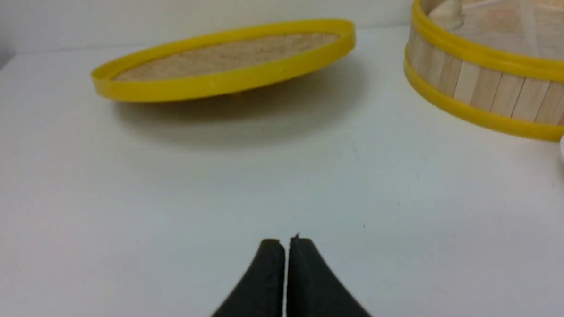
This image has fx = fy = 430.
### please estimate depth for point (64, 268)
Point (64, 268) lies at roughly 278 mm from the camera.

### Taking point (255, 303) as the reference, how far behind it is point (0, 197) in depth?
The difference in camera distance, point (0, 197) minus point (255, 303), is 255 mm.

### What's the camera depth reading for the basket located at (482, 88)?
The distance from the camera to the basket located at (482, 88) comes out to 368 mm.

### Let me know the depth of point (160, 58).
Looking through the camera, point (160, 58) is about 497 mm away.

### I'd like the distance from the camera to point (422, 166).
The camera sees point (422, 166) at a depth of 347 mm.

### Please report the distance between the lens and point (93, 307).
Seen from the camera, point (93, 307) lies at a depth of 255 mm.

